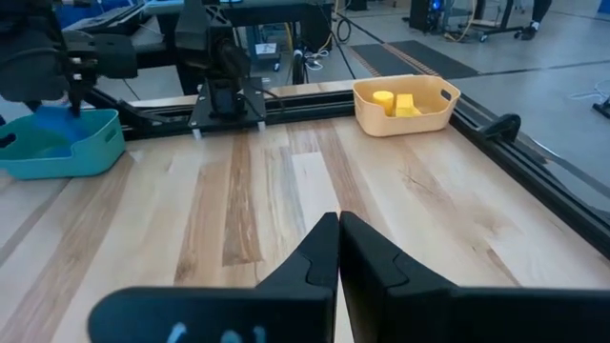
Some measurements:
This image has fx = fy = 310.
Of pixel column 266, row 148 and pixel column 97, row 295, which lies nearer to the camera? pixel column 97, row 295
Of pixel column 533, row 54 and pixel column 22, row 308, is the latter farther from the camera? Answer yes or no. no
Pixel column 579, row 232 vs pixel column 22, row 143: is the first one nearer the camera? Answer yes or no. yes
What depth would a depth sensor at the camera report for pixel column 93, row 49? 34 cm
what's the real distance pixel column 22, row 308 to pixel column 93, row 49 27 cm
